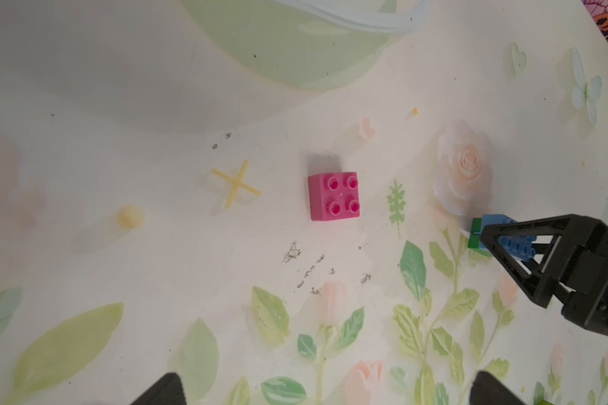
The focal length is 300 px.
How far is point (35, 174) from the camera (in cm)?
14.7
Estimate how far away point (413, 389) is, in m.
0.275
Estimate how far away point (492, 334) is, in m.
0.336
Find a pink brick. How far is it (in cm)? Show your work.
Position in the image: (333, 196)
Edge pixels: (309, 198), (358, 195)
Apparent span = √((358 − 309)² + (198 − 195)²) = 49 px
Physical span ≈ 3.7 cm
Distance from the camera = focal length × physical span / apparent span = 300 × 3.7 / 49 = 22.7 cm
